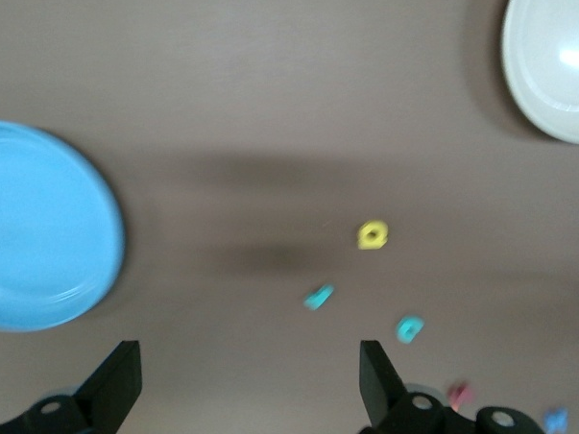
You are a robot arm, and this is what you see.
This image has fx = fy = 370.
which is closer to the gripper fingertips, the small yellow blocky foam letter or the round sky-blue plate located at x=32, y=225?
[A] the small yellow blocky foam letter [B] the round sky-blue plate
[A] the small yellow blocky foam letter
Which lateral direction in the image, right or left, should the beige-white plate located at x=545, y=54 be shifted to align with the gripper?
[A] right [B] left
[B] left
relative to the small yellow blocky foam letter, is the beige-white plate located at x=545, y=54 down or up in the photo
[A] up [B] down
[A] up
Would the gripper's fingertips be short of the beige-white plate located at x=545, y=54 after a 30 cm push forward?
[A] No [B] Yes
[A] No
